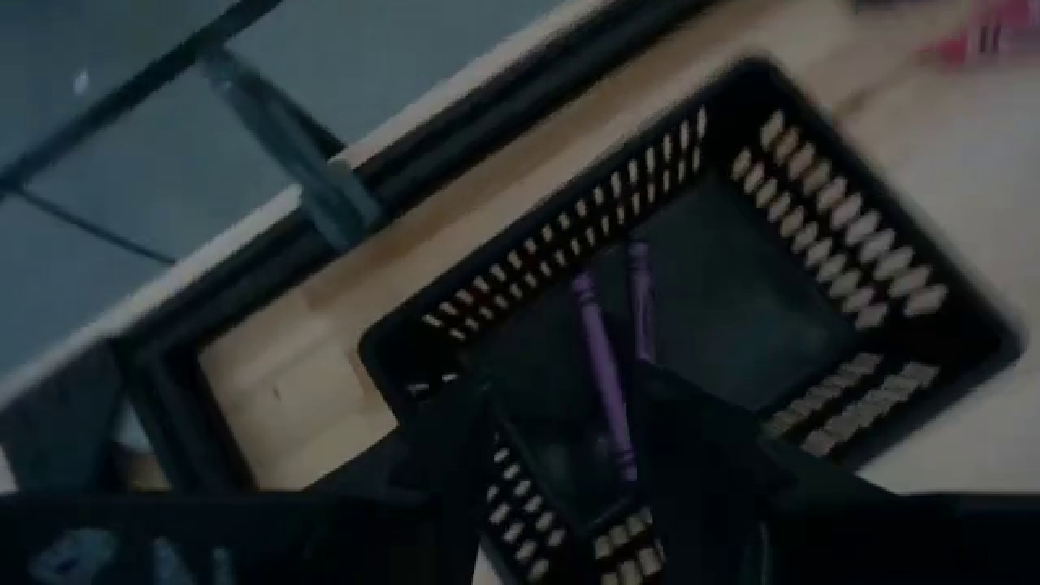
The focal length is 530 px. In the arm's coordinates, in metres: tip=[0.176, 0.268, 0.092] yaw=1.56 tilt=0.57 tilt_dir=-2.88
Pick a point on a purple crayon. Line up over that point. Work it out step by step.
Purple crayon: at (602, 355)
Going straight down, the gripper lands at: (594, 396)
Error right in the picture ≈ 0.004 m
Error up in the picture ≈ 0.015 m
Picture right, in the arm's axes = (cos(yaw), sin(yaw)) = (cos(1.56), sin(1.56)) = (0.011, 1.000)
Picture up, in the arm's axes = (-sin(yaw), cos(yaw)) = (-1.000, 0.011)
Move = error right × picture right + error up × picture up = 0.004 × (0.011, 1.000) + 0.015 × (-1.000, 0.011) = (-0.015, 0.004) m
New position = tip + move = (0.176, 0.268) + (-0.015, 0.004) = (0.161, 0.272) m
Length of the move = √((-0.015)² + 0.004²) = 0.016 m
Already lined up (within 0.02 m)? 0.016 < 0.02, so yes
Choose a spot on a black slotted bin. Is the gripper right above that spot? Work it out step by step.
Black slotted bin: at (829, 324)
Going straight down, the gripper lands at: (594, 396)
Error right in the picture ≈ 0.085 m
Error up in the picture ≈ 0.025 m
Picture right, in the arm's axes = (cos(yaw), sin(yaw)) = (cos(1.56), sin(1.56)) = (0.011, 1.000)
Picture up, in the arm's axes = (-sin(yaw), cos(yaw)) = (-1.000, 0.011)
Move = error right × picture right + error up × picture up = 0.085 × (0.011, 1.000) + 0.025 × (-1.000, 0.011) = (-0.024, 0.085) m
New position = tip + move = (0.176, 0.268) + (-0.024, 0.085) = (0.152, 0.353) m
Length of the move = √((-0.024)² + 0.085²) = 0.088 m
Lined up (within 0.02 m)? 0.088 ≥ 0.02, so no
